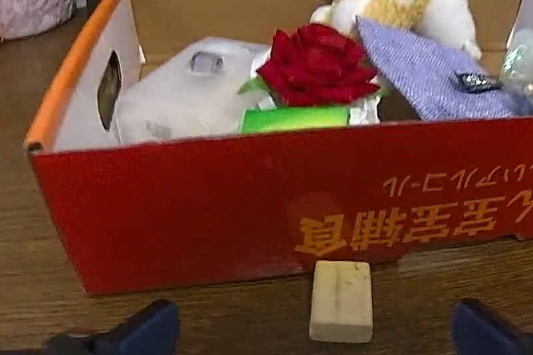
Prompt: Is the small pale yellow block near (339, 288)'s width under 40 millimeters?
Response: Yes

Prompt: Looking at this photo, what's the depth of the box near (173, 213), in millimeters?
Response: Looking through the camera, the box near (173, 213) is about 164 millimeters away.

